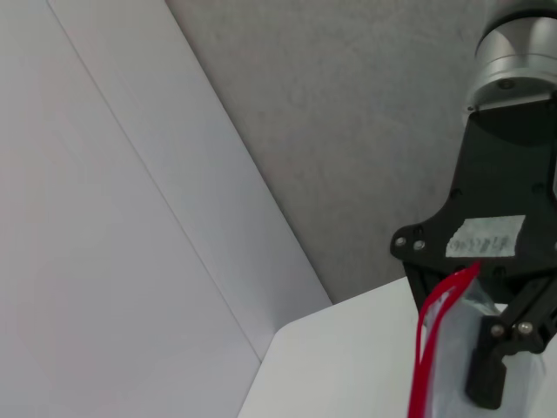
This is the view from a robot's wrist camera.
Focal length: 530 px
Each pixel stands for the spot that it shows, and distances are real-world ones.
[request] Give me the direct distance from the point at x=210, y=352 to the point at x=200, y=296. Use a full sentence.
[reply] Taking depth into account, the point at x=210, y=352 and the point at x=200, y=296 are 7.1 cm apart.
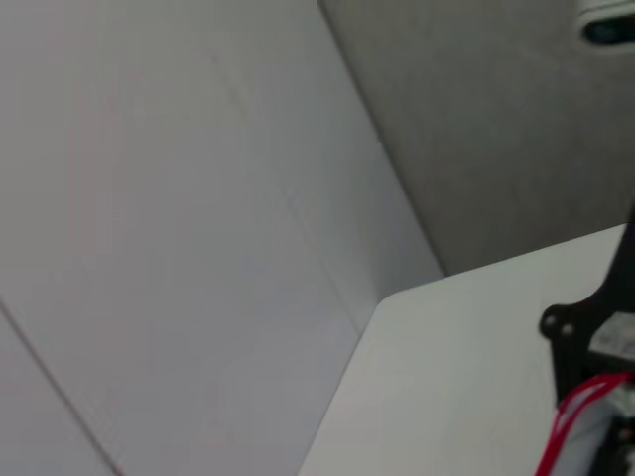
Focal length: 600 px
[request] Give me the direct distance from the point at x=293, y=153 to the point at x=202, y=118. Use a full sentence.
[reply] Taking depth into account, the point at x=293, y=153 and the point at x=202, y=118 are 15.8 cm apart.
